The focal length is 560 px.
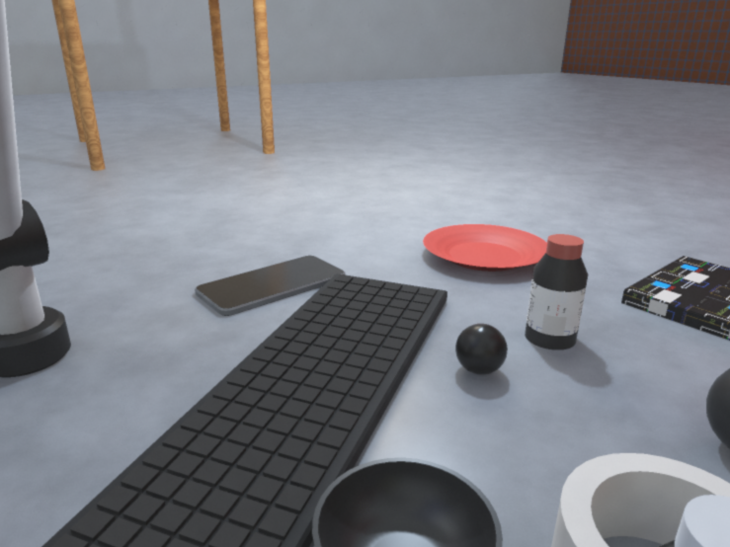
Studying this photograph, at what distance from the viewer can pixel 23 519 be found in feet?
1.07

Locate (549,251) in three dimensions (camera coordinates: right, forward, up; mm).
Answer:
(162, 493, 19)

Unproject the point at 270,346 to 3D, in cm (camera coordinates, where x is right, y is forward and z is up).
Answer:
(-8.2, 48.1, -6.3)

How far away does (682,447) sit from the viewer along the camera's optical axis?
1.283 feet

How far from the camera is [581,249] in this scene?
1.594 feet

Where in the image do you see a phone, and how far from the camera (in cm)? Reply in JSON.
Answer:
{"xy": [266, 284], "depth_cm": 62.0}

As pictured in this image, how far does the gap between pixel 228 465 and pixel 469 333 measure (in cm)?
21.6

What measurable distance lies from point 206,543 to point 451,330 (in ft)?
1.02

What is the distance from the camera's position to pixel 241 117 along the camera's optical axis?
190.2 cm

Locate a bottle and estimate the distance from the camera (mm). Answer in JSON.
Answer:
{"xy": [557, 294], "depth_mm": 490}

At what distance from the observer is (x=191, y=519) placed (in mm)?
308

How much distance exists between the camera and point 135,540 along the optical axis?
295 millimetres

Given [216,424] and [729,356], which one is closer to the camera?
[216,424]

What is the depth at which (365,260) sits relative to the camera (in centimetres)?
71.2

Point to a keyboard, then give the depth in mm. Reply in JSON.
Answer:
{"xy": [255, 446], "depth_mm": 364}

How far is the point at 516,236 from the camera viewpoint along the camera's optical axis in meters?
0.76

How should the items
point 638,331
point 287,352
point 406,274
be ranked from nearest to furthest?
1. point 287,352
2. point 638,331
3. point 406,274

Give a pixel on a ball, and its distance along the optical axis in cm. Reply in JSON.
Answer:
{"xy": [481, 349], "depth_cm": 44.9}

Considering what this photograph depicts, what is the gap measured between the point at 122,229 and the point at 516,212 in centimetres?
60.5

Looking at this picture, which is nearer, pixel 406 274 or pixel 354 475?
pixel 354 475

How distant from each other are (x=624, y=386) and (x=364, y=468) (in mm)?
252
